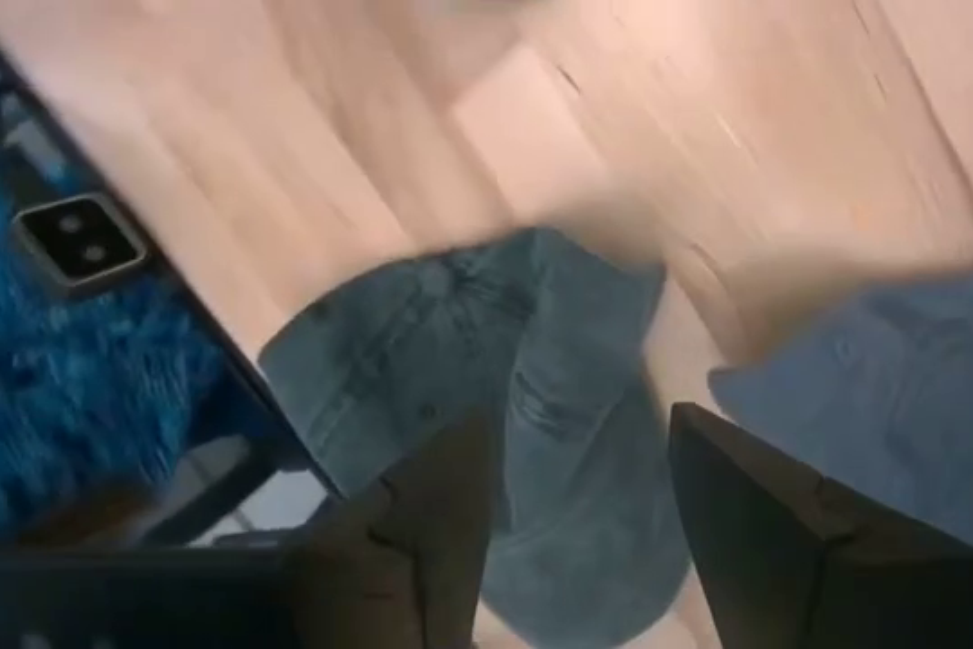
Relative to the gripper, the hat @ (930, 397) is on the right.
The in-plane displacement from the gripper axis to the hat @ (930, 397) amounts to 10.9 cm right and 2.5 cm down.
